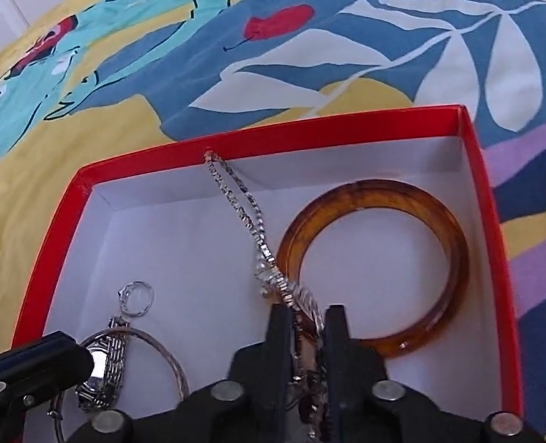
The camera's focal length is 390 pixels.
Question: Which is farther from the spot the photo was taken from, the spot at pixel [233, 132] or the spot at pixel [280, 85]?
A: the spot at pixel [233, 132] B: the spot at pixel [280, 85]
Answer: B

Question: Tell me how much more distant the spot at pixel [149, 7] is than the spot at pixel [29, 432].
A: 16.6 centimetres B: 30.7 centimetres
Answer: B

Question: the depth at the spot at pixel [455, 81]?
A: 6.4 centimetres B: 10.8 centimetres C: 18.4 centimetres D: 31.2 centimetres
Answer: C

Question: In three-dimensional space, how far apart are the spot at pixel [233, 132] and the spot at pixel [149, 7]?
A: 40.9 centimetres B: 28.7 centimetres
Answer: A

